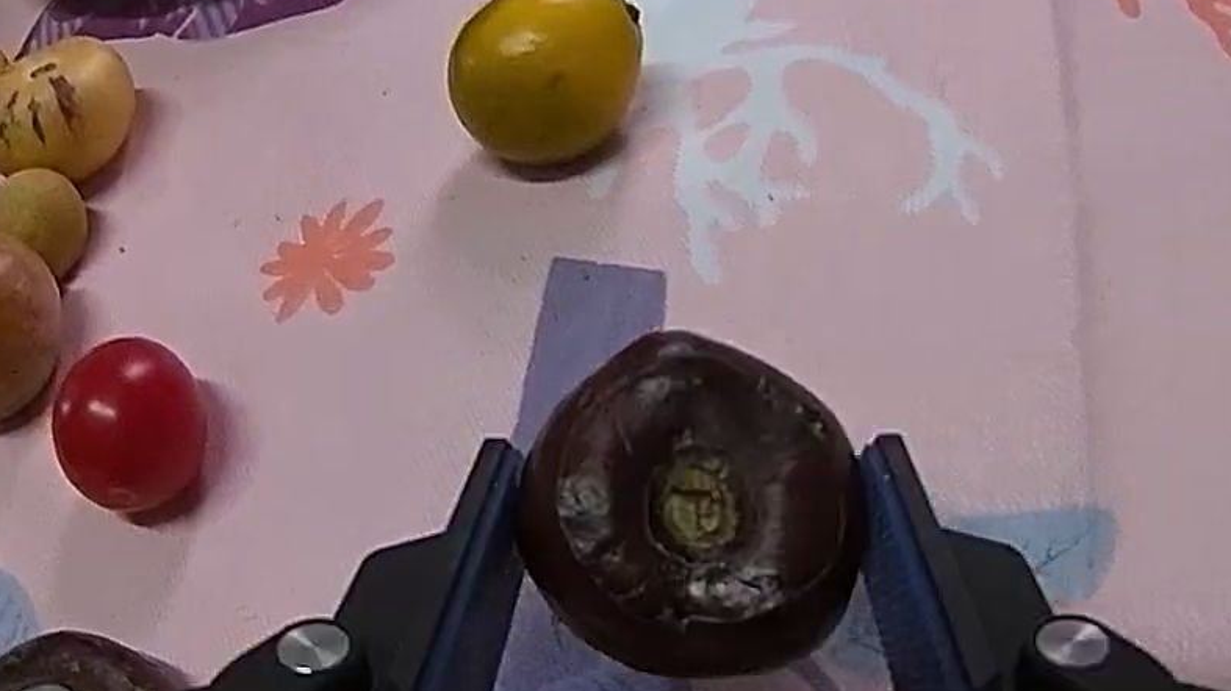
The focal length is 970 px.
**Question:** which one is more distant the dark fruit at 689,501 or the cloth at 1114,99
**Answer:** The cloth

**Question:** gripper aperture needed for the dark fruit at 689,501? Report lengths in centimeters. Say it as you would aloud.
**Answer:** Four centimetres

